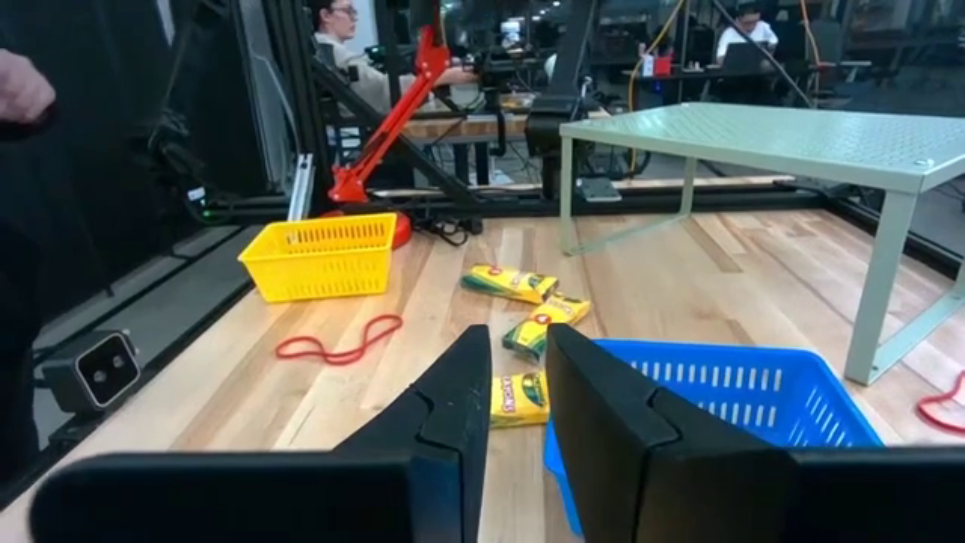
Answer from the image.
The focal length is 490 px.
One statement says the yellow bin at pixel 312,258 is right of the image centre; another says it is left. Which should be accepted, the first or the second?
The second
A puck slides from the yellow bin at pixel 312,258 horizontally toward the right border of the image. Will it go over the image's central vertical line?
Yes
